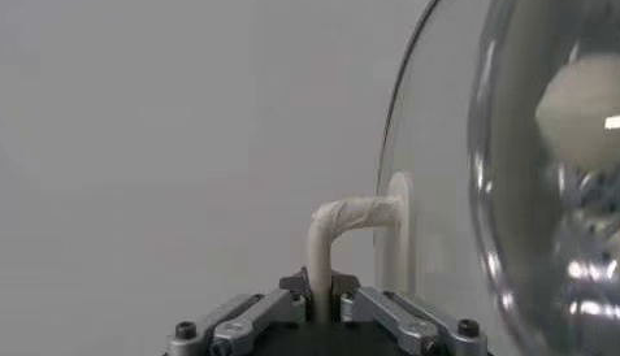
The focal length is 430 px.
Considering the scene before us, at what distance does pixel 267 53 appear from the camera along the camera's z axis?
50.5cm

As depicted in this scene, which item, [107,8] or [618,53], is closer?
[618,53]

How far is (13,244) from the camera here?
47.0 centimetres

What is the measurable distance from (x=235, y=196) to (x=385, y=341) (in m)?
0.356

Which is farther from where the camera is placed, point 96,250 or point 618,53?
point 96,250

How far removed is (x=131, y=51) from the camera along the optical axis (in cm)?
49.2

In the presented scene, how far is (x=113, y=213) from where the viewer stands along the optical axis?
48.0 cm

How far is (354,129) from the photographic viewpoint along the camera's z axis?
50.9 cm

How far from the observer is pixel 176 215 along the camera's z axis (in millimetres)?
485

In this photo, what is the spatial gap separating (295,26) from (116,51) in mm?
213

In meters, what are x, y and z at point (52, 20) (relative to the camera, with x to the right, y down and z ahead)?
(-0.302, -0.185, 0.486)

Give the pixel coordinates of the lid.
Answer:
(426,122)

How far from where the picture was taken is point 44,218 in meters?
0.474

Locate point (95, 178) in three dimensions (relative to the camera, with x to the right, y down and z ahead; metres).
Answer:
(-0.247, 0.001, 0.481)

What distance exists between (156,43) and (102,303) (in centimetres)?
30.6

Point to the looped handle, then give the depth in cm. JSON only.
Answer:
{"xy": [320, 252], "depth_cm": 21.4}

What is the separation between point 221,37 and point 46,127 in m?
0.229

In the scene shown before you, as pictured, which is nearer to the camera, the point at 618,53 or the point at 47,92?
the point at 618,53

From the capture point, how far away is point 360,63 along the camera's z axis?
1.686 feet
